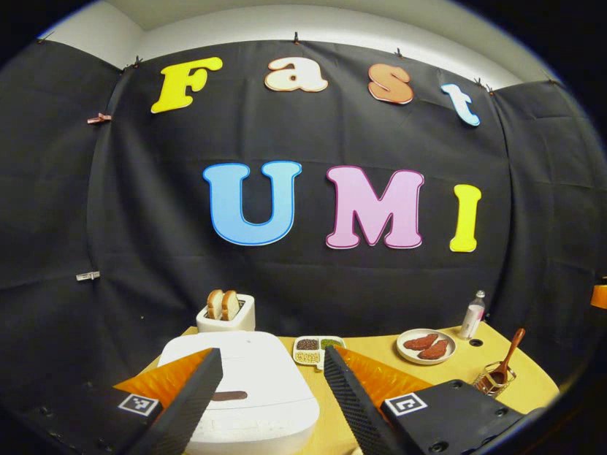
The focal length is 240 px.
The camera sees the spot at (201, 396) at a depth of 0.077m.
The spot at (331, 305) sits 0.776m from the camera.
A string stretched from the spot at (367, 103) to the spot at (426, 358) would measure 0.974m.
The z-distance from the camera to the spot at (426, 358) is 0.509m.
